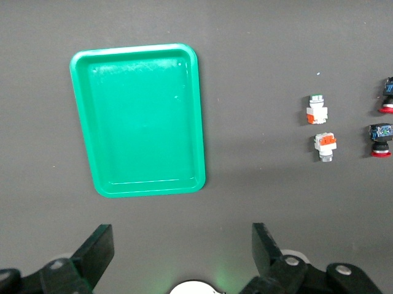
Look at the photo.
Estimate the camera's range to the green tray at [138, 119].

54.4 centimeters

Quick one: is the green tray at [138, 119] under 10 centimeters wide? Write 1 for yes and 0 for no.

0

